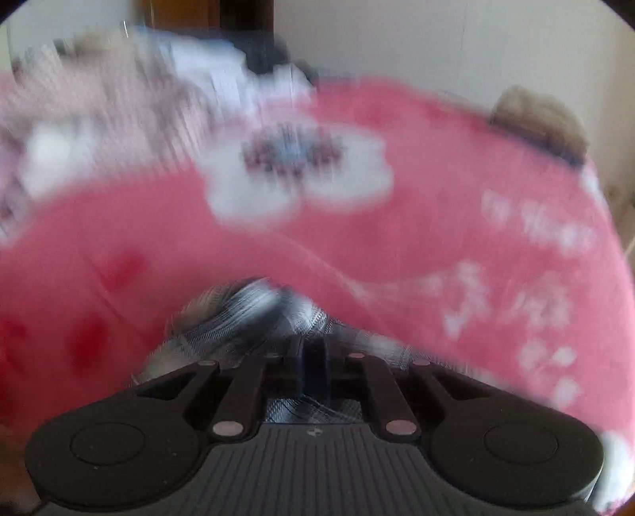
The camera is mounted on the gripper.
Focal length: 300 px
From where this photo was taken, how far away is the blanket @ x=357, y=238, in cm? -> 24.4
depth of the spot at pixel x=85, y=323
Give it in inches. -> 7.2
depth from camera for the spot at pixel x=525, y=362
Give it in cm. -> 15.6
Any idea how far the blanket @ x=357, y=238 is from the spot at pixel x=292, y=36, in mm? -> 1987
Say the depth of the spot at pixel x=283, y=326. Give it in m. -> 0.148
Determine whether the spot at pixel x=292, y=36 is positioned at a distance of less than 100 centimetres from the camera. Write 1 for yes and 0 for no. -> 0
